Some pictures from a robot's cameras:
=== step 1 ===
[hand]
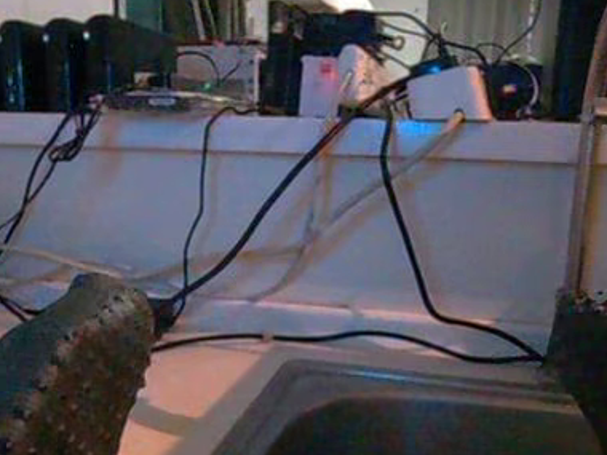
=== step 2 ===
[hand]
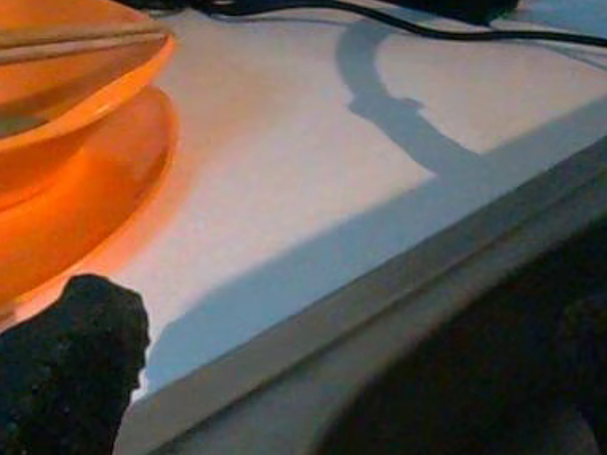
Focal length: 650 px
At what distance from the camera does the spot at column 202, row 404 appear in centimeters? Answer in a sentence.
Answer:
The spot at column 202, row 404 lies at roughly 20.1 centimeters from the camera.
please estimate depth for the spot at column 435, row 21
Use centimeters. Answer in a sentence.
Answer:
From the viewpoint of this photo, the spot at column 435, row 21 is 46.6 centimeters away.
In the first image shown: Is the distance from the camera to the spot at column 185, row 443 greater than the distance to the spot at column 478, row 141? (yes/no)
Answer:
no
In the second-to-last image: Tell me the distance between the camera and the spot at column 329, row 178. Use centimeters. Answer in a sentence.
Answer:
By my estimate, the spot at column 329, row 178 is 63.3 centimeters from the camera.
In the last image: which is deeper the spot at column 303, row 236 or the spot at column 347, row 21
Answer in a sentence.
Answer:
Measured from the camera, the farther of the spot at column 303, row 236 and the spot at column 347, row 21 is the spot at column 347, row 21.
